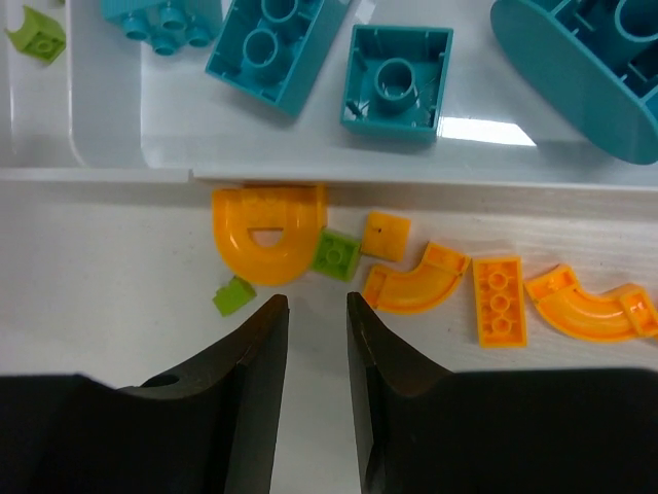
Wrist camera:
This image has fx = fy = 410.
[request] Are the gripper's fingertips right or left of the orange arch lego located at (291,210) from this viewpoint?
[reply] Right.
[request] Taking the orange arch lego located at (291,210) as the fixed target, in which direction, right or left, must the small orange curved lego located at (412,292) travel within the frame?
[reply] Left.
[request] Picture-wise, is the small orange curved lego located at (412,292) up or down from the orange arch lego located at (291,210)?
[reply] Down.
